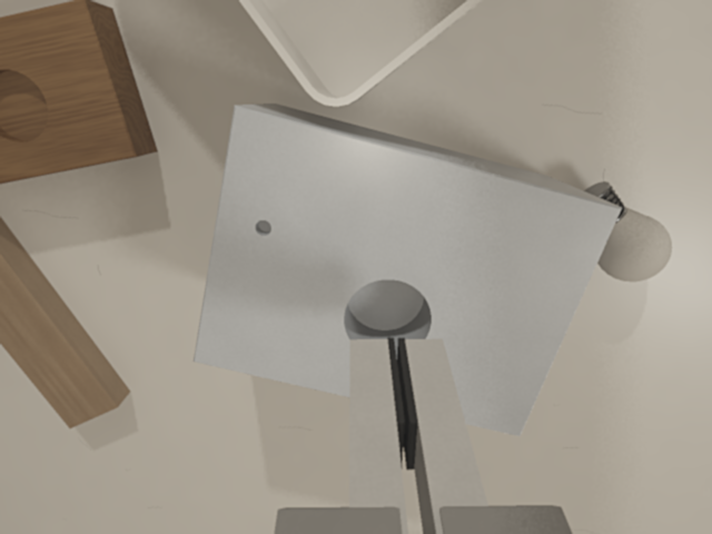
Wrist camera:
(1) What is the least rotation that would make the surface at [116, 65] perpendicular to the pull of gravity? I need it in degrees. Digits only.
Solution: 90
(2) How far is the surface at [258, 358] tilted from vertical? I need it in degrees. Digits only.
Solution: 90
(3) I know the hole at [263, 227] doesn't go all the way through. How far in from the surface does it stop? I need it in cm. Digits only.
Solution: 0.4
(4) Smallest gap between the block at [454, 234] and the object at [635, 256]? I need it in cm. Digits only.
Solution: 0.9
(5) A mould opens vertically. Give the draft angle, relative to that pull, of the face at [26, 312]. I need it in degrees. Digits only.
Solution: 90
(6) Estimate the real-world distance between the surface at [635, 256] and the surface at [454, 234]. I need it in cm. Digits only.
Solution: 7.7
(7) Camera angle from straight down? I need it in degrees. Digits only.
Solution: 19
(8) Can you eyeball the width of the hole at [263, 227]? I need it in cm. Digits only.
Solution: 0.4
